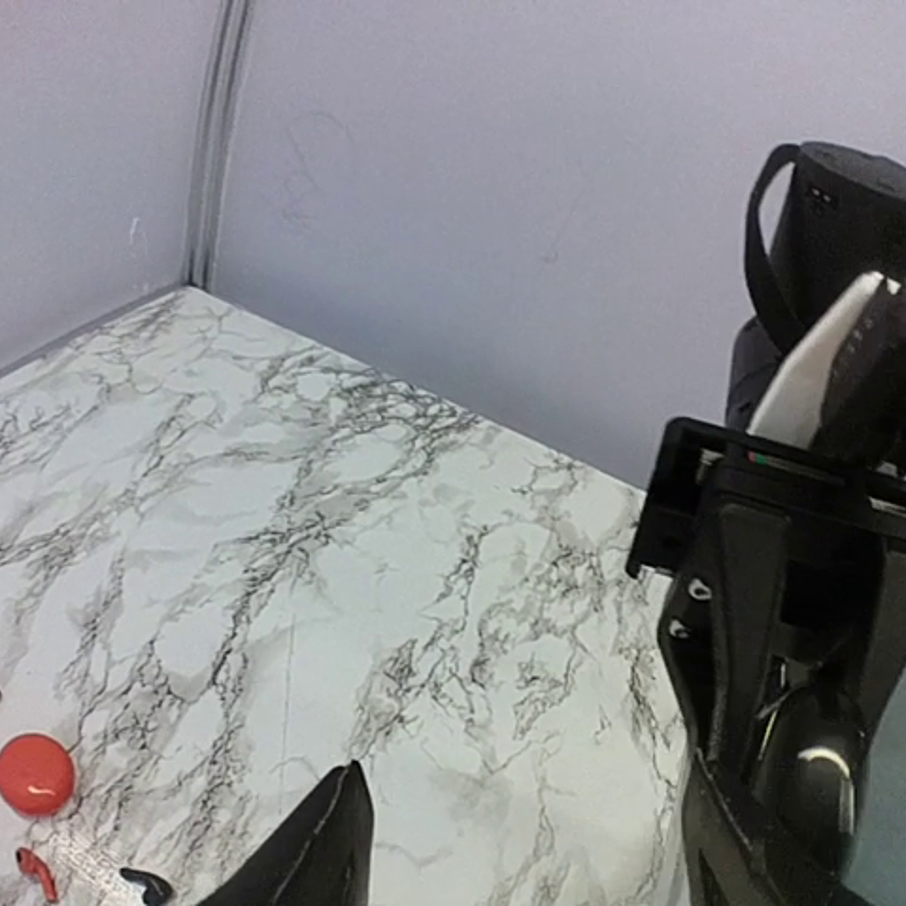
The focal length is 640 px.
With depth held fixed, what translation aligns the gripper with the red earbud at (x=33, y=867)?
10.0 in left, 7.6 in down
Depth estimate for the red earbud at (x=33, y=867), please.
8.6 in
